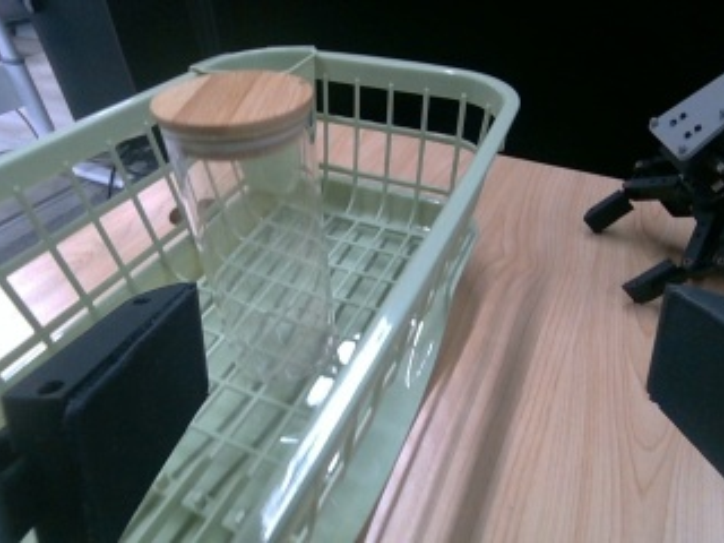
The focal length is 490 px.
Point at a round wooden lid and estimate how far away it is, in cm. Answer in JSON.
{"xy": [245, 105], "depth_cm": 19.9}
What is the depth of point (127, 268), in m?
0.32
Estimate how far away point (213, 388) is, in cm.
29.9
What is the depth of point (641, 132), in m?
1.31
